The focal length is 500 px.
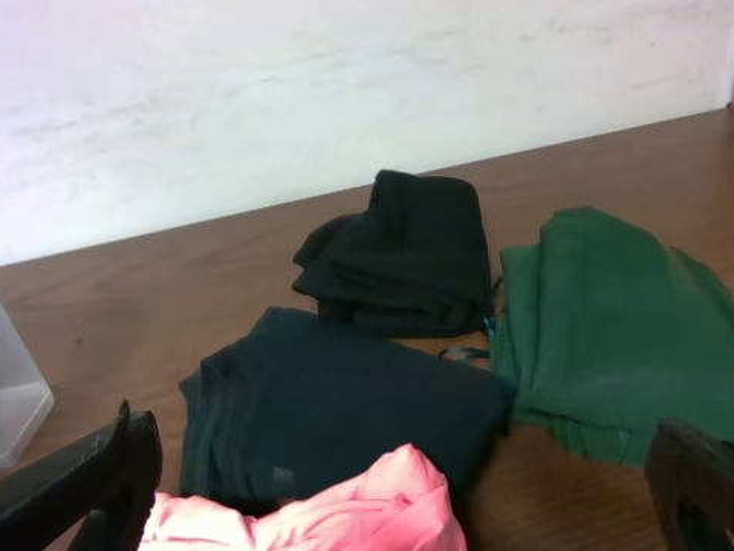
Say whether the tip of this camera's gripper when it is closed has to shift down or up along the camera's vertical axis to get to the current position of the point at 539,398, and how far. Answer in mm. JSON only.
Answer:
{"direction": "down", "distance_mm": 31}

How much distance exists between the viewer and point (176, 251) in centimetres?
57.0

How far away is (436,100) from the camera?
0.58 meters

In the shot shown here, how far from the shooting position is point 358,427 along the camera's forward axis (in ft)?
0.90

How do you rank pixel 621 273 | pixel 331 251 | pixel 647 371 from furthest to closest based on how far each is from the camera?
1. pixel 331 251
2. pixel 621 273
3. pixel 647 371

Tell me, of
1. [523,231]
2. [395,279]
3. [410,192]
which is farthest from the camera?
[523,231]

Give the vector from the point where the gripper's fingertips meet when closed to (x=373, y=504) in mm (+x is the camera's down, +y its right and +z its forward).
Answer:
(62, -3, 114)

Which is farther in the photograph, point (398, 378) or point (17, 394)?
point (17, 394)

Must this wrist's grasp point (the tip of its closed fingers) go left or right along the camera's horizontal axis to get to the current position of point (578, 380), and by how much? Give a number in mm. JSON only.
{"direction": "right", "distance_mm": 104}

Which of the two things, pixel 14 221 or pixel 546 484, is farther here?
pixel 14 221

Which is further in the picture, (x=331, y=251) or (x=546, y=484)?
(x=331, y=251)

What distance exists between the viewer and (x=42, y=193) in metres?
0.60

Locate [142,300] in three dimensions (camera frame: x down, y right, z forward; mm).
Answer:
(24, -215, 495)

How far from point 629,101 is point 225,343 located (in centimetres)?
56.1

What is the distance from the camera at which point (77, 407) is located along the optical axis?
0.38m

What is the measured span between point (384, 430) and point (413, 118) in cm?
42.7

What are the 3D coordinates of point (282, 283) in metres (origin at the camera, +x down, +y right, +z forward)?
(0.008, -0.078, 0.470)

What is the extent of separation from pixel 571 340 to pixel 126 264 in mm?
489

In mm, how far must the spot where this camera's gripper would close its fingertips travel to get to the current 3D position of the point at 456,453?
170

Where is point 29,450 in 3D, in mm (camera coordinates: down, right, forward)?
(121, -232, 358)

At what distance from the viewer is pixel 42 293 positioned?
549 millimetres

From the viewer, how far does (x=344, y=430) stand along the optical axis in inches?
10.87

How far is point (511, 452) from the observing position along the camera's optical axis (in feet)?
0.89

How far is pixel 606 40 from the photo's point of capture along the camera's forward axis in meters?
0.56

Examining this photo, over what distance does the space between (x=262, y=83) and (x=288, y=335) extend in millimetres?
338

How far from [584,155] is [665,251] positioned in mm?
316

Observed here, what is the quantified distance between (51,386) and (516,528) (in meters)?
0.37
